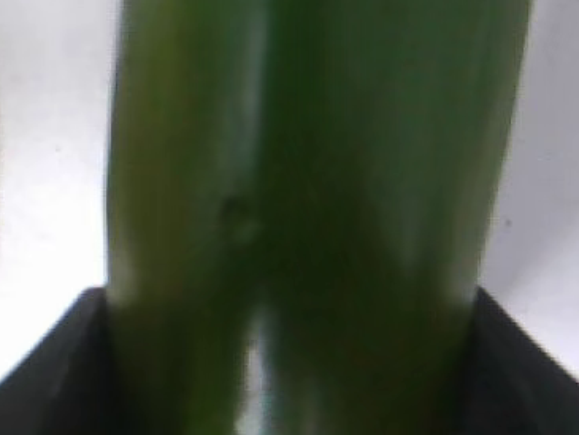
Operator: How far away from the viewer does the dark green cucumber located at 316,137 sit?
Robot: 7.3 cm
Operator: From the camera, how far is the spot at pixel 89,161?
Robot: 12.5 cm
Operator: Depth estimate for the spot at pixel 113,46, please.
Robot: 11.4 cm
Operator: If you stretched a string from the spot at pixel 276,53 straight to the spot at pixel 113,46, how long would it be?
Robot: 5.1 cm
Operator: Report the point-to-point distance between the dark green cucumber located at 316,137 and the spot at pixel 202,46.
Robot: 1.4 cm
